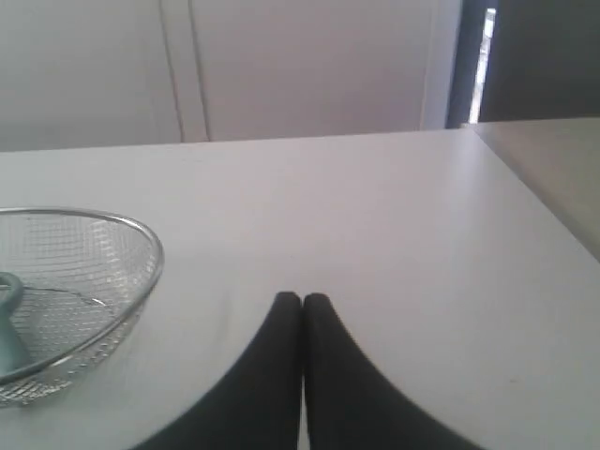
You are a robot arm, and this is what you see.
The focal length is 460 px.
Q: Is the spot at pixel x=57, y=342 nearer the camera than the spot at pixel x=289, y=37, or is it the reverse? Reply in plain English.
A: The spot at pixel x=57, y=342 and the spot at pixel x=289, y=37 differ in depth, and the closer of them is the spot at pixel x=57, y=342.
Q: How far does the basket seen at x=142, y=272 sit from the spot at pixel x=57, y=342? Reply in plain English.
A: Straight-line distance, the spot at pixel x=57, y=342 to the basket seen at x=142, y=272: 0.085 m.
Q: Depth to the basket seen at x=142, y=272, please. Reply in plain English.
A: The estimated depth of the basket seen at x=142, y=272 from the camera is 0.374 m.
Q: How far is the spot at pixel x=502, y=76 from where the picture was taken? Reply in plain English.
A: Judging by eye, the spot at pixel x=502, y=76 is 1.016 m from the camera.
